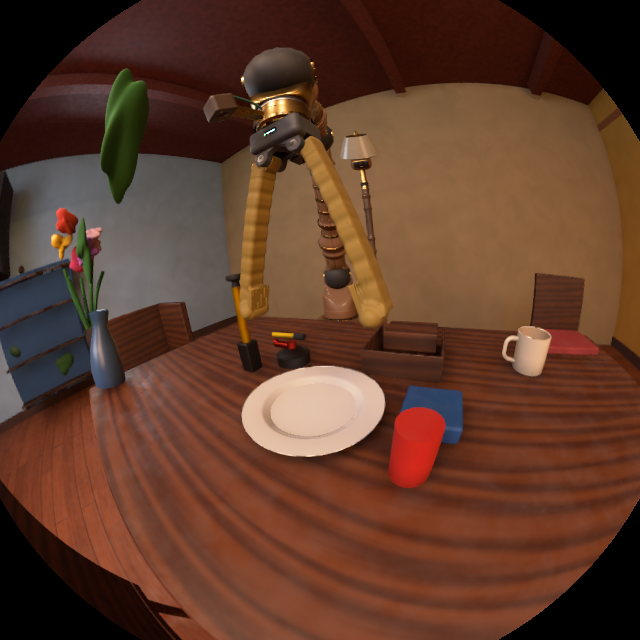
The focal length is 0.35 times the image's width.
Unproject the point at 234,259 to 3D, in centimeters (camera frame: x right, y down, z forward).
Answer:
(-165.5, -117.1, 395.0)

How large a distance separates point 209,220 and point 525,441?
4.577 metres

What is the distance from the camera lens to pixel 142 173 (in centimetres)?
216.1

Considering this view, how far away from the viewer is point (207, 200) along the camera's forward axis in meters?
3.384

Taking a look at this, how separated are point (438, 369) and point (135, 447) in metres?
0.610

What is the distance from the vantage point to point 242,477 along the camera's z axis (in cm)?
23.6

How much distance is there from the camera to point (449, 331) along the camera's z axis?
0.643 meters

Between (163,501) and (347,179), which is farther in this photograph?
(347,179)

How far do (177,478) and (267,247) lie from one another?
360.3cm

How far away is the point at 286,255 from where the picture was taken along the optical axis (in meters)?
3.312

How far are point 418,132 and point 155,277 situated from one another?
13.860ft

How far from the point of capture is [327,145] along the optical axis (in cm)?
59.1

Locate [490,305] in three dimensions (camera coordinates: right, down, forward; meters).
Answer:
(2.006, -0.171, 2.056)

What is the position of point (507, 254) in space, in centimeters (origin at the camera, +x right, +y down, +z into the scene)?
(211.8, -74.0, 178.2)

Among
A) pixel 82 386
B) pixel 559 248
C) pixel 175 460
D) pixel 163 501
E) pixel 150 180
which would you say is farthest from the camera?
pixel 150 180

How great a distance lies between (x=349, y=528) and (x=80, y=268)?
0.905 m

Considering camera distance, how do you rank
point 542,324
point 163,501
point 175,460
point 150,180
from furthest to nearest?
point 150,180 > point 542,324 > point 175,460 > point 163,501

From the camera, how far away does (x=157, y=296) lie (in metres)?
2.828

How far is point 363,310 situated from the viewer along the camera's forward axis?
18.9 cm

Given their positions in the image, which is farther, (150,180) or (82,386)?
(150,180)

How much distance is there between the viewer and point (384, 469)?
0.768 ft

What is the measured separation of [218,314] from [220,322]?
15.9 cm

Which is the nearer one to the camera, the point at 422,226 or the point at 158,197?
the point at 422,226
